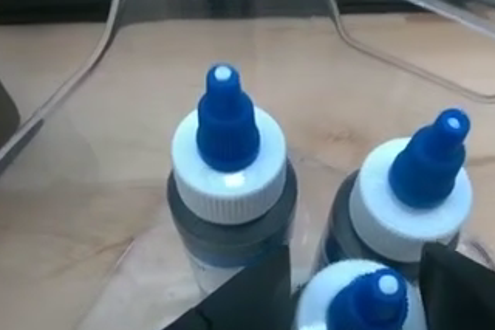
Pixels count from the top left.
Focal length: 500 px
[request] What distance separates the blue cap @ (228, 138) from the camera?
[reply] 11 centimeters
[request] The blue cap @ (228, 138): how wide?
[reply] 1 centimeter
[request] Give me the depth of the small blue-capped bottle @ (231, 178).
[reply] 11 centimeters
